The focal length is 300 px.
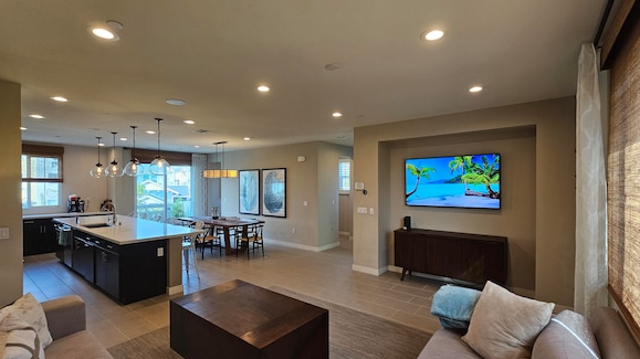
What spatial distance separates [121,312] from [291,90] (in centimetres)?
342

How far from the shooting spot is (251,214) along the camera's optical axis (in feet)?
28.7

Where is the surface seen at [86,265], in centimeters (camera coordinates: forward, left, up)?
(485, 370, -137)

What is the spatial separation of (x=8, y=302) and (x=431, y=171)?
5.47 m

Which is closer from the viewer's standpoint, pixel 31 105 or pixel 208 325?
pixel 208 325

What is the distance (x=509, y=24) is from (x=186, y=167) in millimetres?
9383

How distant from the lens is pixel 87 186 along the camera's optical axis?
8.01 metres

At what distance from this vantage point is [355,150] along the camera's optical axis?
550cm

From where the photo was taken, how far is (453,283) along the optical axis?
4.75m

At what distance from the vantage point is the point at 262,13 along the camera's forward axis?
6.08 feet

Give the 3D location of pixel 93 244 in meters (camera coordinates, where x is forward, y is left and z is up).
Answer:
(4.61, 3.42, -0.99)

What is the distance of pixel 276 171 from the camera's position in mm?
8038

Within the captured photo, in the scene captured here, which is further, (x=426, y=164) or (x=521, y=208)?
(x=426, y=164)

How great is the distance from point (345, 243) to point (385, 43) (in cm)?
645

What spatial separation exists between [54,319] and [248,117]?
3.23 metres

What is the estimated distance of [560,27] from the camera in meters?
2.02

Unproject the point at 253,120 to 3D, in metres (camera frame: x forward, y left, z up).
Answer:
(4.91, 1.06, 0.94)

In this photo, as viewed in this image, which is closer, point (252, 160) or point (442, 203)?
point (442, 203)

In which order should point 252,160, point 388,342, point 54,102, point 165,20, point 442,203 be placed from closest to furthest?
point 165,20 → point 388,342 → point 54,102 → point 442,203 → point 252,160

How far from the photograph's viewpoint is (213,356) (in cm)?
240

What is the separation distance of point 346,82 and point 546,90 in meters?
2.24

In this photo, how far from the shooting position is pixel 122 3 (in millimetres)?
1745

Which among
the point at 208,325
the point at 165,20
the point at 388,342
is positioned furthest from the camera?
the point at 388,342
